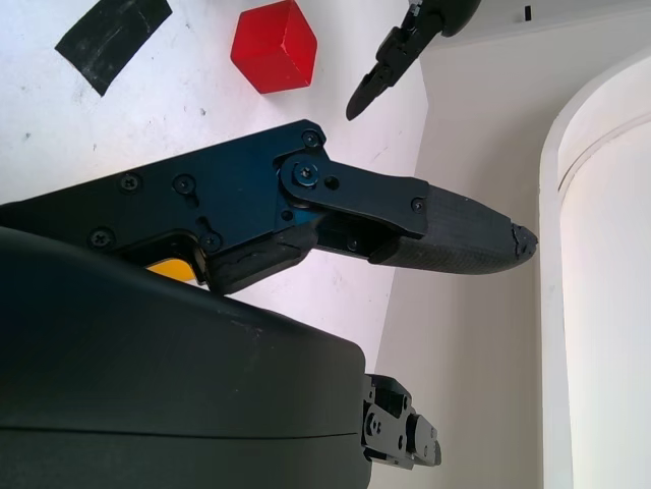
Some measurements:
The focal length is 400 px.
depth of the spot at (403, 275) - 74.2cm
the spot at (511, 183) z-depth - 76.1cm
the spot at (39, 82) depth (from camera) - 19.2cm
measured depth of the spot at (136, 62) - 23.6cm
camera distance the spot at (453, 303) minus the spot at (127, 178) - 61.0cm
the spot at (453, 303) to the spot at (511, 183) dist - 26.6cm
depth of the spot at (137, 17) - 23.3cm
